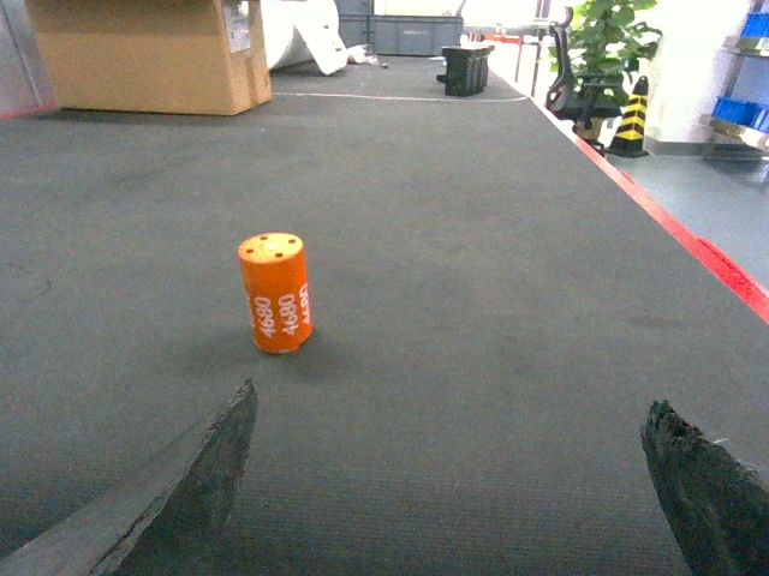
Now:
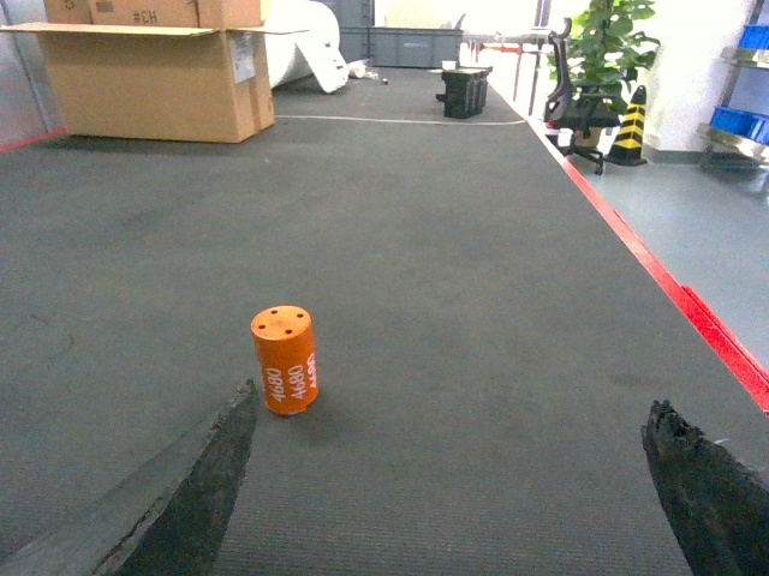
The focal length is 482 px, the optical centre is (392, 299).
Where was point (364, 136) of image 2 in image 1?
[363, 110]
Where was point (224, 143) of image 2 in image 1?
[219, 115]
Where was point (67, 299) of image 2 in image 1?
[47, 248]
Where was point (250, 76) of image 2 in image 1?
[246, 47]
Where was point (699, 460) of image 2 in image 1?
on the gripper
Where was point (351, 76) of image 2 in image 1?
[350, 61]
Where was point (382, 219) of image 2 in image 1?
[382, 179]
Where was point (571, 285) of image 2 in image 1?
[581, 237]
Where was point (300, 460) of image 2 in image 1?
[292, 395]
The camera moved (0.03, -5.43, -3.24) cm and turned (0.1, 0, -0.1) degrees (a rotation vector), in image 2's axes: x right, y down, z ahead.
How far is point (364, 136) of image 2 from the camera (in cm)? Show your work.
Same point in image 1: (363, 110)
Lens distortion: small
Without the rotation = (363, 110) rotated by (-0.1, 0, 0.1) degrees = (363, 111)
Disparity in y = 111 - 136 = -25 px
Pixels from centre = 111 - 299 = -188 px
Depth = (focal length * move down - pixels from centre * move ahead) / disparity = (482 * (-5.43) - (-188) * (-3.24)) / (-25) = (-2617.26 - 609.12) / (-25) = -3226.38 / (-25) = 129.1 cm
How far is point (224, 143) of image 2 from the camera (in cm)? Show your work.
Same point in image 1: (219, 115)
Lens distortion: small
Without the rotation = (219, 115) rotated by (-0.1, 0, 0.1) degrees = (219, 116)
Disparity in y = 116 - 143 = -27 px
Pixels from centre = 116 - 299 = -183 px
Depth = (focal length * move down - pixels from centre * move ahead) / disparity = (482 * (-5.43) - (-183) * (-3.24)) / (-27) = (-2617.26 - 592.92) / (-27) = -3210.18 / (-27) = 118.9 cm
